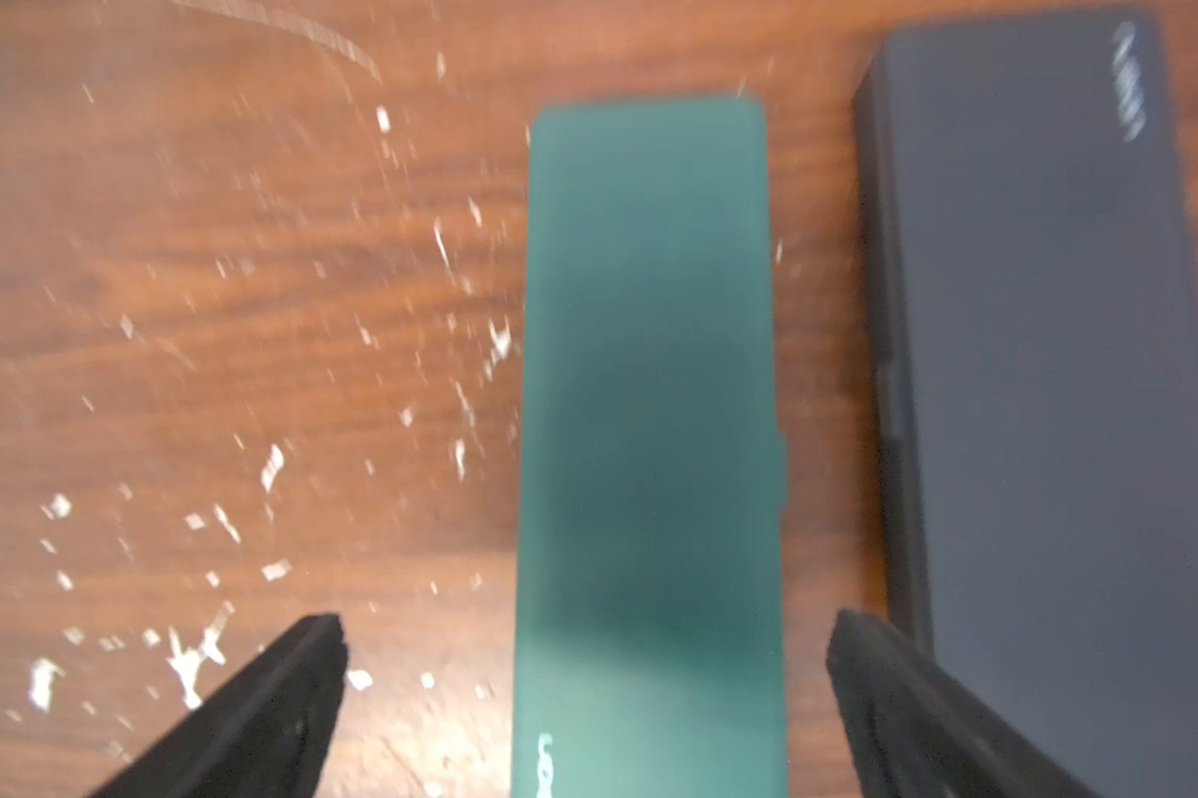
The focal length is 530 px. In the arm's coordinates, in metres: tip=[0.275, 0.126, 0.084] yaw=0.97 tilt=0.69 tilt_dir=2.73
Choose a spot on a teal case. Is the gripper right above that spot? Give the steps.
Teal case: at (649, 724)
Going straight down, the gripper lands at: (596, 589)
Gap right in the image ≈ 0.012 m
Gap up in the image ≈ -0.030 m
Image right, in the arm's axes = (cos(yaw), sin(yaw)) = (cos(0.97), sin(0.97)) = (0.565, 0.825)
Image up, in the arm's axes = (-sin(yaw), cos(yaw)) = (-0.825, 0.565)
Move = gap right * image right + gap up * image up = 0.012 * (0.565, 0.825) + (-0.030) * (-0.825, 0.565) = (0.032, -0.007) m
Goal = tip + move = (0.275, 0.126) + (0.032, -0.007) = (0.307, 0.119) m
Length of the move = sqrt(0.032^2 + (-0.007)^2) = 0.033 m
Lined up (within 0.02 m)? 0.033 >= 0.02, so no
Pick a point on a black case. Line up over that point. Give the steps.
Black case: at (1067, 588)
Going straight down, the gripper lands at: (596, 589)
Gap right in the image ≈ 0.111 m
Gap up in the image ≈ 0.004 m
Image right, in the arm's axes = (cos(yaw), sin(yaw)) = (cos(0.97), sin(0.97)) = (0.565, 0.825)
Image up, in the arm's axes = (-sin(yaw), cos(yaw)) = (-0.825, 0.565)
Move = gap right * image right + gap up * image up = 0.111 * (0.565, 0.825) + 0.004 * (-0.825, 0.565) = (0.059, 0.094) m
Goal = tip + move = (0.275, 0.126) + (0.059, 0.094) = (0.334, 0.220) m
Length of the move = sqrt(0.059^2 + 0.094^2) = 0.111 m
Lined up before moving (within 0.02 m)? 0.111 >= 0.02, so no
